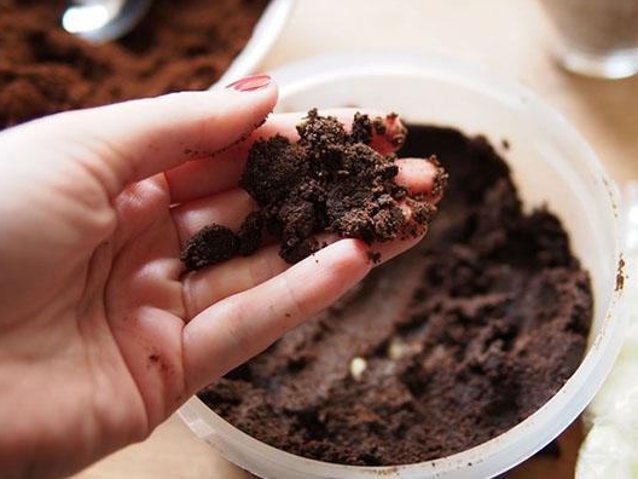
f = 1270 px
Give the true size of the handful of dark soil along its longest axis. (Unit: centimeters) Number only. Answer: 8.0
